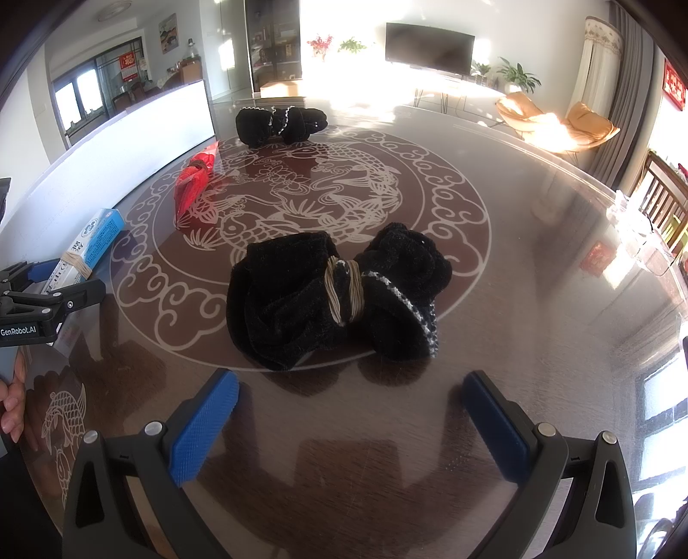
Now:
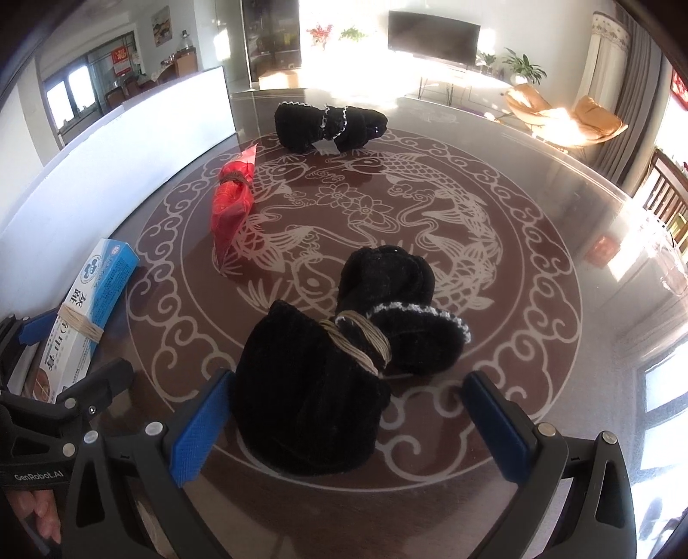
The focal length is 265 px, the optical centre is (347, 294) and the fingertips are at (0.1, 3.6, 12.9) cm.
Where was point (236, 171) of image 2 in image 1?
[199, 160]
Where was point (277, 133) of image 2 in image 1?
[238, 132]
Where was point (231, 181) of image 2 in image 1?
[194, 166]
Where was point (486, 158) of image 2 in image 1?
[421, 142]
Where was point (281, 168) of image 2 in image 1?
[238, 159]
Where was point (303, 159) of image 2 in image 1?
[256, 152]
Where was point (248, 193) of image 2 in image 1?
[205, 175]
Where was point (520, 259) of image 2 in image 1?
[419, 210]
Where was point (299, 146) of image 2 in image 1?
[254, 142]
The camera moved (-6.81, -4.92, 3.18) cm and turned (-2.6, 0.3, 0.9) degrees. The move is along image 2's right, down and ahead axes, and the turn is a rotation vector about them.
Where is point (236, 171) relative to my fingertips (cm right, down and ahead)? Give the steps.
Same point in image 1: (199, 160)
Lens distortion: too large to triangulate
Estimated depth ≈ 16.9 cm
Right of the camera ≈ -8.2 cm
Down from the camera ≈ -9.1 cm
From the fingertips = (right, down, depth) - fingertips = (-8.2, -9.1, 16.9) - (0.1, 3.6, 12.9) = (-8.3, -12.7, 4.0) cm
Between the fingers? no
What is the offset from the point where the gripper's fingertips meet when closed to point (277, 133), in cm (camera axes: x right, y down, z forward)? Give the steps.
Same point in image 1: (238, 132)
Lens distortion: too large to triangulate
Estimated depth ≈ 20.7 cm
Right of the camera ≈ -6.4 cm
Down from the camera ≈ -14.9 cm
From the fingertips = (right, down, depth) - fingertips = (-6.4, -14.9, 20.7) - (0.1, 3.6, 12.9) = (-6.5, -18.5, 7.8) cm
Between the fingers? no
